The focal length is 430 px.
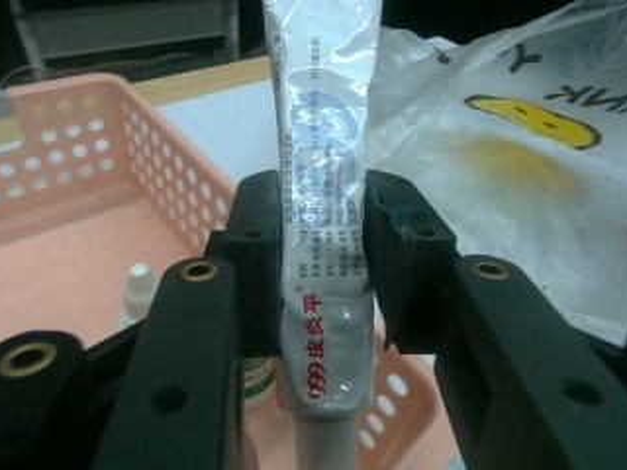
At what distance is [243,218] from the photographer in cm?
8.5

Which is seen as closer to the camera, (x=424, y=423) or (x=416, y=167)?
(x=424, y=423)

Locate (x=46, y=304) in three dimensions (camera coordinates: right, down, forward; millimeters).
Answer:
(-155, 40, 240)

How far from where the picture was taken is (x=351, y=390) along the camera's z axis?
0.087 metres

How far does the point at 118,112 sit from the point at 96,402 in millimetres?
264

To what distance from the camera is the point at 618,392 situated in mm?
53

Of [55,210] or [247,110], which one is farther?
[247,110]

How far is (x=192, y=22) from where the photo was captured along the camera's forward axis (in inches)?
65.40

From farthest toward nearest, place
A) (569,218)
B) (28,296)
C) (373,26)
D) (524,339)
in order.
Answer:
(569,218), (28,296), (373,26), (524,339)

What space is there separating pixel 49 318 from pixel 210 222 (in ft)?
0.349

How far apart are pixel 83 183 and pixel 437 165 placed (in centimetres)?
28.9

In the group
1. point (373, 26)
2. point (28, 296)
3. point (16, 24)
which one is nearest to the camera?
point (373, 26)

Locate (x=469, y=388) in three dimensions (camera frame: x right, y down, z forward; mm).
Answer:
(27, 26, 74)

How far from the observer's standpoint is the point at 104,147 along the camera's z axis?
295mm

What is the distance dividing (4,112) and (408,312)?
0.898ft

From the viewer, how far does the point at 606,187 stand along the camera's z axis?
389 millimetres

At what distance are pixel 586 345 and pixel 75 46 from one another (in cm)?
176.2

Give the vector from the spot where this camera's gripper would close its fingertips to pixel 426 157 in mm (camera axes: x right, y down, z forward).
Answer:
(100, -66, 281)

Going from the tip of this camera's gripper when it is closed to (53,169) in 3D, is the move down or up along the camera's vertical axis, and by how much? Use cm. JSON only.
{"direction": "up", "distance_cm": 4.0}

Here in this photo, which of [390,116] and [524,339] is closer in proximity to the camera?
[524,339]

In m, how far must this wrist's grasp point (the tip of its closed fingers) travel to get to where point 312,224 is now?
0.012

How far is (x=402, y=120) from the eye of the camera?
1.409 feet

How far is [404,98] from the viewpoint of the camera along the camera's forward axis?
0.458 metres

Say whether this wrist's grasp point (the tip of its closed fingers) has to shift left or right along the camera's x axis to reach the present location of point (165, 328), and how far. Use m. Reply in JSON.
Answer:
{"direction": "left", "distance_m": 0.023}

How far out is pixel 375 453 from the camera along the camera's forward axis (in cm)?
18.4

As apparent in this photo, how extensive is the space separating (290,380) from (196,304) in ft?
0.106

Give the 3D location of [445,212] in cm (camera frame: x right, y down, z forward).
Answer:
(10.3, -1.8, 33.7)
